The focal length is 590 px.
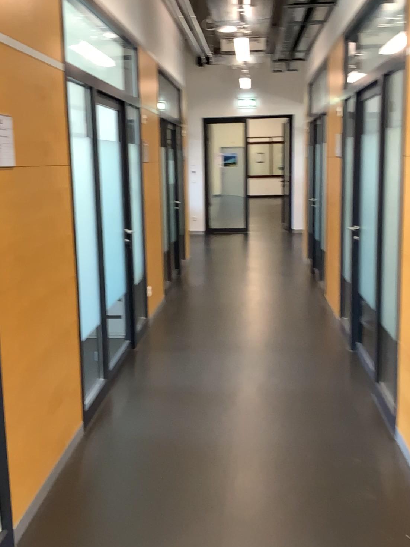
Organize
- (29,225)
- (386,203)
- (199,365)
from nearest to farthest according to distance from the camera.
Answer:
(29,225)
(386,203)
(199,365)

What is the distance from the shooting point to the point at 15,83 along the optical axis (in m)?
2.48

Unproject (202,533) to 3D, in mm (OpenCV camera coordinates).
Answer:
(-12, 1099, 2587)

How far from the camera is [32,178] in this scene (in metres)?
2.69

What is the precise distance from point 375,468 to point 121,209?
2625mm

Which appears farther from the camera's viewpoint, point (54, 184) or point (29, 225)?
point (54, 184)

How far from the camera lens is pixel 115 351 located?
4.41 metres

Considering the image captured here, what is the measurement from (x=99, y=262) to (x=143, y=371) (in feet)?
3.32

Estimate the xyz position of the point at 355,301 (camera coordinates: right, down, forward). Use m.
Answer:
(1.25, 0.23, 4.97)

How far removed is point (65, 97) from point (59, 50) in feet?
0.82

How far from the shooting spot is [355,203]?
482 cm

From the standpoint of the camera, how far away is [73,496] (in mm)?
2874

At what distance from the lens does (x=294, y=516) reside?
2.69 meters

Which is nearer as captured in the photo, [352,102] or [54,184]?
[54,184]

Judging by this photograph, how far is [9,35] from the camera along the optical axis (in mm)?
2421

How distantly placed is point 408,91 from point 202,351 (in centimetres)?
274

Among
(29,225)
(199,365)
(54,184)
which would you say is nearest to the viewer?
(29,225)

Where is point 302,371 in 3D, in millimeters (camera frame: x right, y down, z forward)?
(716, 713, 4414)

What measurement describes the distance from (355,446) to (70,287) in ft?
5.85

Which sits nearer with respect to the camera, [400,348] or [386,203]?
[400,348]

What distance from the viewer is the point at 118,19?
14.3 feet

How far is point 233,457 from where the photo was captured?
3.20 metres

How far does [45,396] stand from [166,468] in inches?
28.6
